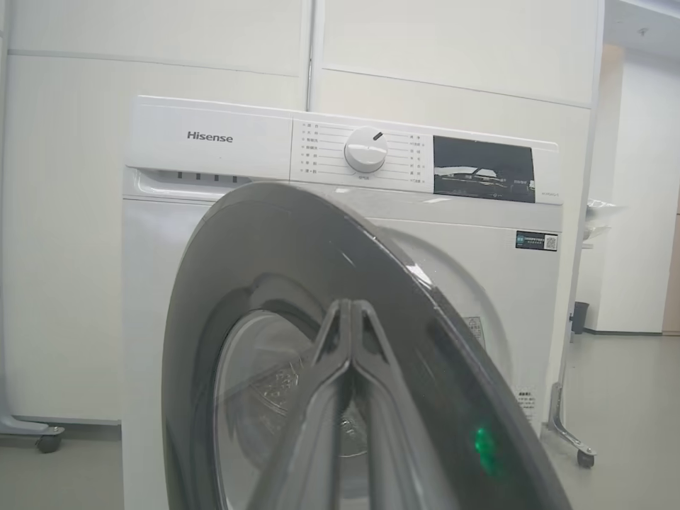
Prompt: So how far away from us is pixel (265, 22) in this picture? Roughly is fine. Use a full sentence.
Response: Pixel (265, 22) has a depth from the camera of 0.92 m.

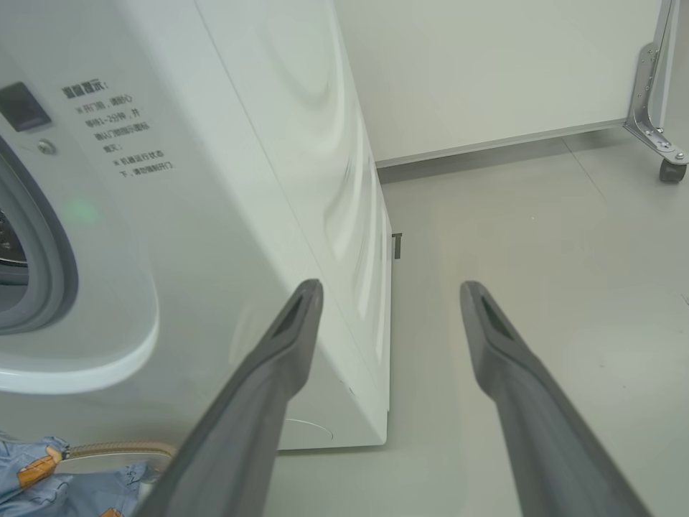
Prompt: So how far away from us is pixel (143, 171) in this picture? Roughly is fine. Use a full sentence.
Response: Pixel (143, 171) has a depth from the camera of 0.18 m.

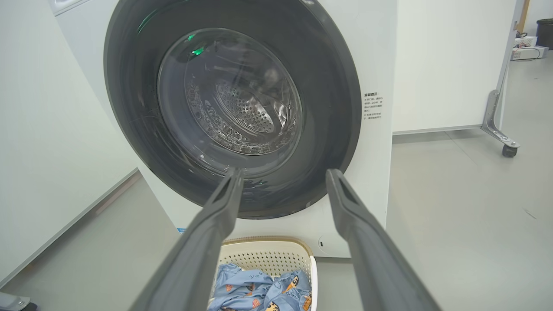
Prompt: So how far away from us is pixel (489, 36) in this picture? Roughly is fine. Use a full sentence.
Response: Pixel (489, 36) has a depth from the camera of 0.72 m.

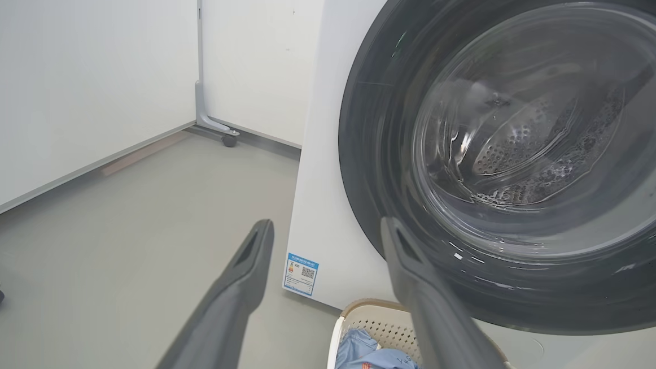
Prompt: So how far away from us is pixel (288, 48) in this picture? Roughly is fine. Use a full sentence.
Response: Pixel (288, 48) has a depth from the camera of 0.88 m.

